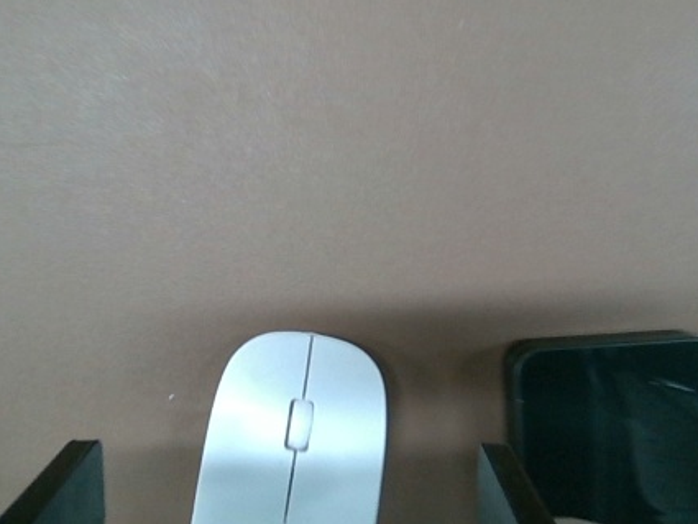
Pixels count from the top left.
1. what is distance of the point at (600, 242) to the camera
22.4 cm
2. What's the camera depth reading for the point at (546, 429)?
21.3 cm
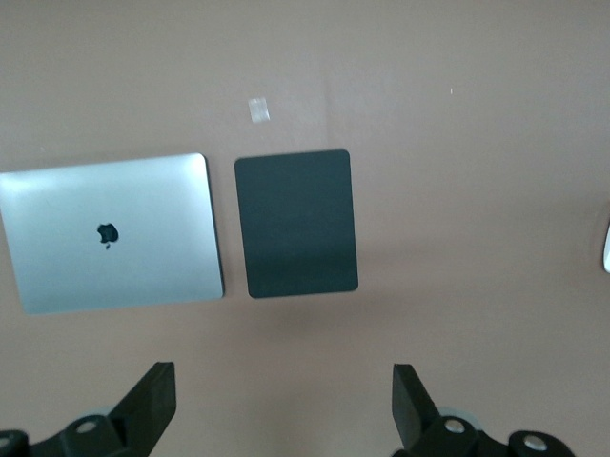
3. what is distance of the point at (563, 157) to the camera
51.2 cm
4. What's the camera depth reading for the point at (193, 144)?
51.7 cm
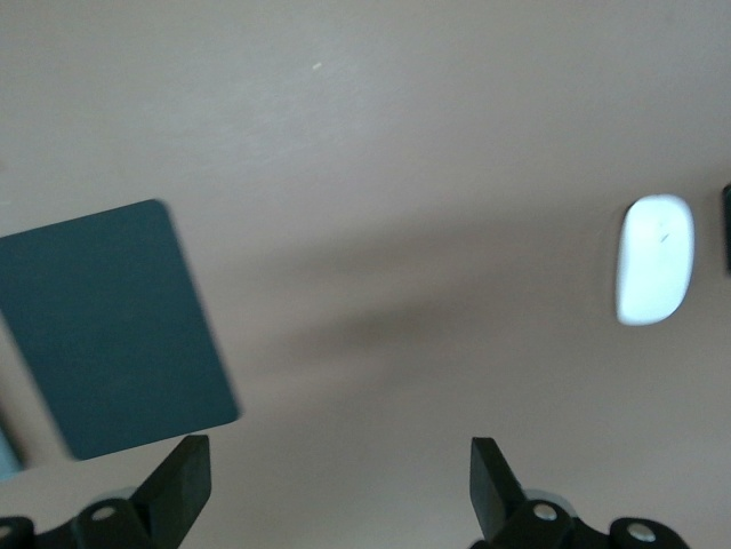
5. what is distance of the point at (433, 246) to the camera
38.3 cm
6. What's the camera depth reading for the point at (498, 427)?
43.2 cm
